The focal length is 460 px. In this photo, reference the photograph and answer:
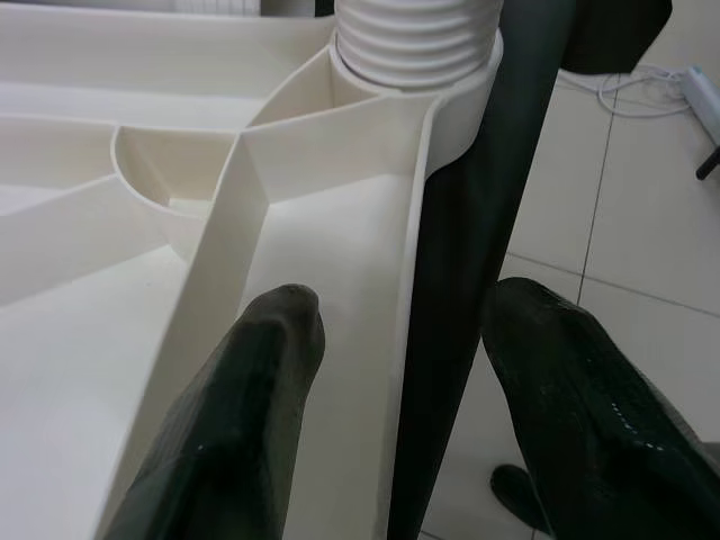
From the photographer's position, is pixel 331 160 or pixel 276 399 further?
pixel 331 160

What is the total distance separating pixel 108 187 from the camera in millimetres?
165

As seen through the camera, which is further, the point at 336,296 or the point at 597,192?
the point at 597,192

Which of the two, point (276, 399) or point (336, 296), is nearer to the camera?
point (276, 399)

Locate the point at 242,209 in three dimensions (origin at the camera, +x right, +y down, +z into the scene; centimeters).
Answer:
(-4.7, -2.2, 17.6)

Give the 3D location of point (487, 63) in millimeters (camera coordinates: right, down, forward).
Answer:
(46, -77, 173)

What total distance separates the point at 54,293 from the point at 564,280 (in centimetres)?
91.4

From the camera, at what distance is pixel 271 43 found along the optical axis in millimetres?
194

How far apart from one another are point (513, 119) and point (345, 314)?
0.11 metres

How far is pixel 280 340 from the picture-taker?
0.07 m

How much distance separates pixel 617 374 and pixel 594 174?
3.633 ft

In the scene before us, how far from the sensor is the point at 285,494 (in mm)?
67

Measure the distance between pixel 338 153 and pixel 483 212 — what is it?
60 millimetres

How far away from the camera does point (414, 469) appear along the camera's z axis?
12.9 centimetres

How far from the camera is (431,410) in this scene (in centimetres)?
13.7

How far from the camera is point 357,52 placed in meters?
0.16

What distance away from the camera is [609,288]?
0.91 meters

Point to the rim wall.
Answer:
(411,281)
